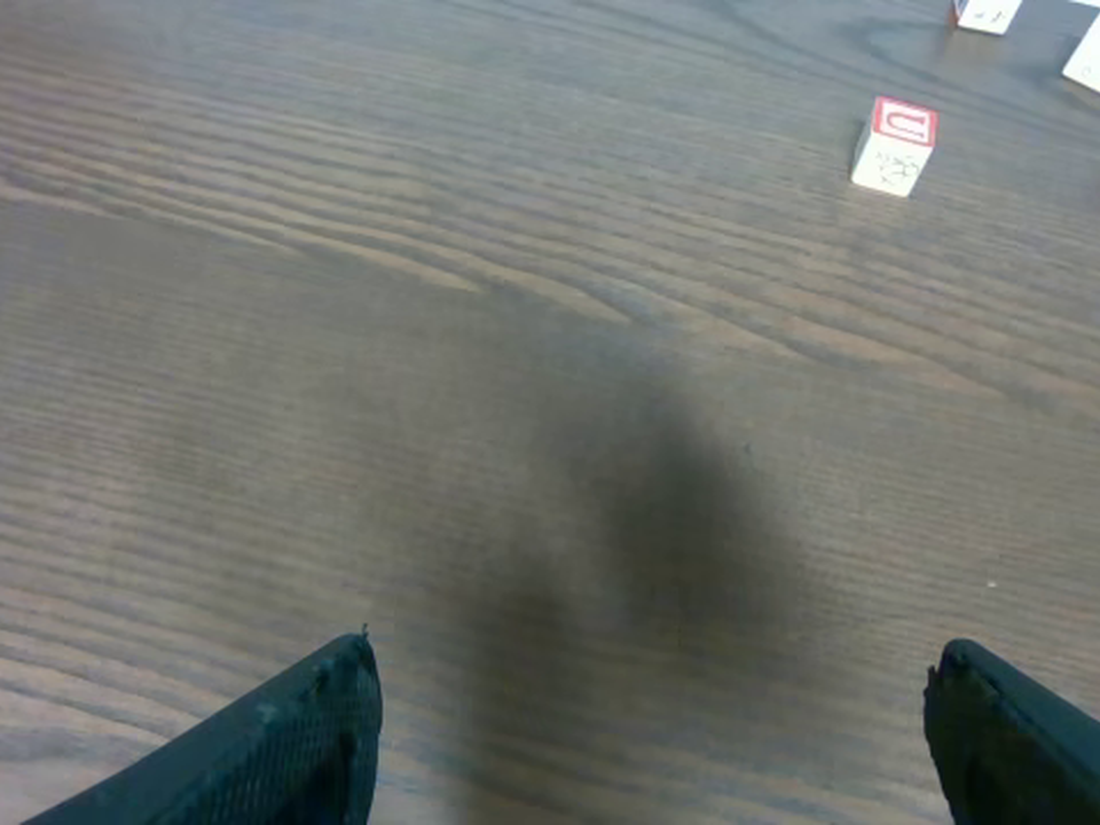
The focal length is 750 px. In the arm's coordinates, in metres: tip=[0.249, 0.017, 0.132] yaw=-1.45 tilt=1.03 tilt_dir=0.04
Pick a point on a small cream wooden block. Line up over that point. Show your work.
Small cream wooden block: pixel (897, 140)
Where the gripper would land: (583, 791)
Error right in the picture ≈ 0.127 m
Error up in the picture ≈ 0.271 m
Picture right, in the arm's axes = (cos(yaw), sin(yaw)) = (cos(-1.45), sin(-1.45)) = (0.121, -0.993)
Picture up, in the arm's axes = (-sin(yaw), cos(yaw)) = (0.993, 0.121)
Move = error right × picture right + error up × picture up = 0.127 × (0.121, -0.993) + 0.271 × (0.993, 0.121) = (0.284, -0.093) m
Target = tip + move = (0.249, 0.017) + (0.284, -0.093) = (0.533, -0.076) m
Distance to move = √(0.284² + (-0.093)²) = 0.299 m
Lined up before the move (within 0.02 m)? 0.299 ≥ 0.02, so no
